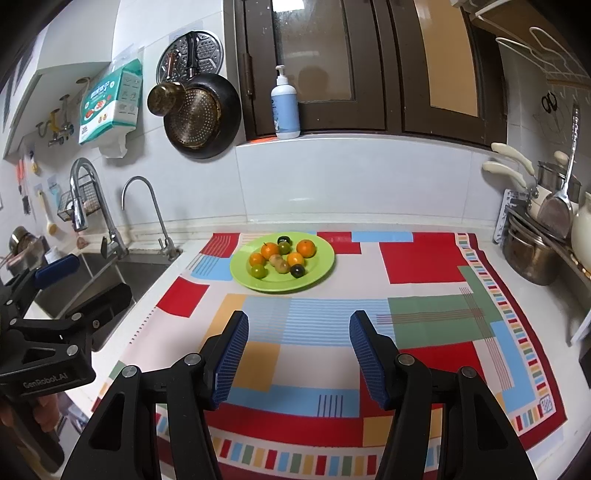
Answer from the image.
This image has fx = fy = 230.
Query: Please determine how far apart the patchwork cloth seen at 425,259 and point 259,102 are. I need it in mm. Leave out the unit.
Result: 551
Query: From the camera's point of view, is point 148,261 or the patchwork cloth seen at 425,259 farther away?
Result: point 148,261
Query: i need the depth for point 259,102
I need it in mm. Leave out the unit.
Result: 481
